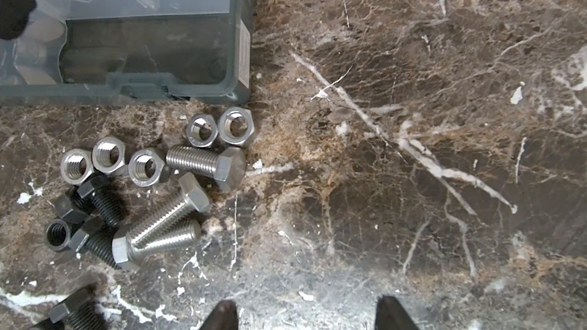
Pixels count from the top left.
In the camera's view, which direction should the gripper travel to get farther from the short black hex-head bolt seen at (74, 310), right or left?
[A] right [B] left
[A] right
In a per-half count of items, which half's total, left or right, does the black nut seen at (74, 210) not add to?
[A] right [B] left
[A] right
